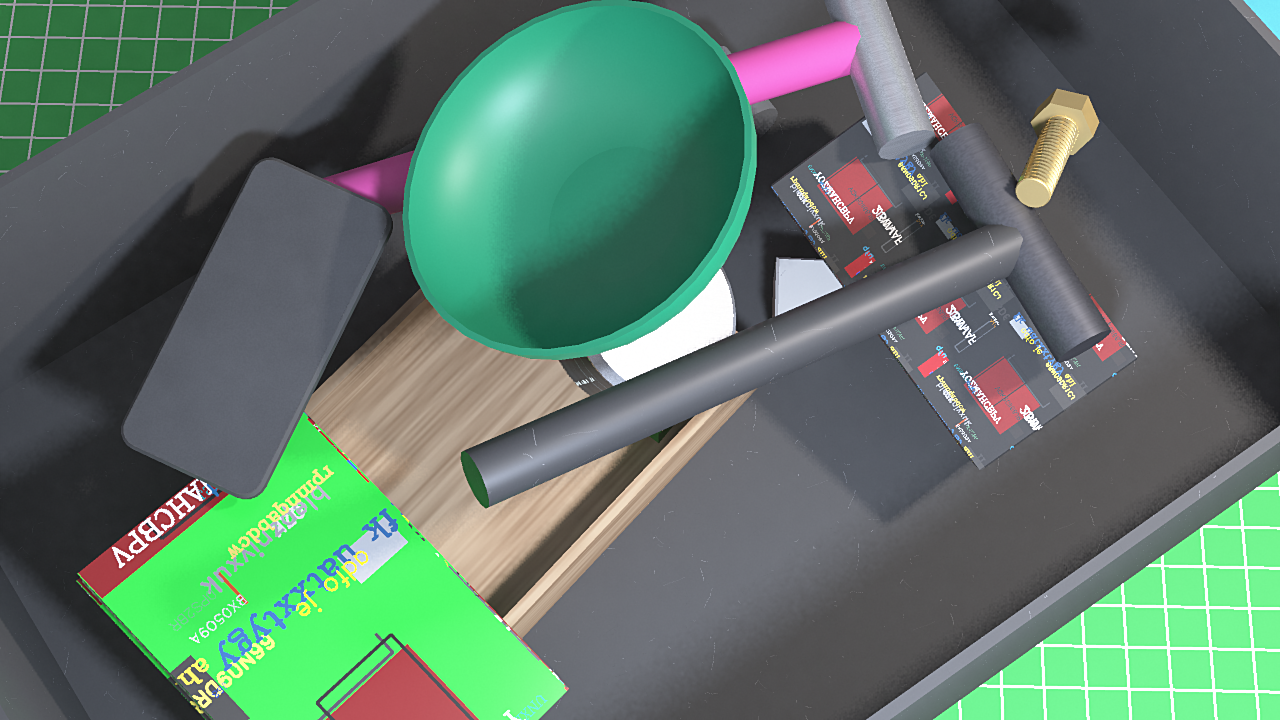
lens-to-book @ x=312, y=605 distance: 85.0 cm
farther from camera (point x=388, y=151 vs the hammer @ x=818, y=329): Point x=388, y=151
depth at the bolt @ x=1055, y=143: 85.0 cm
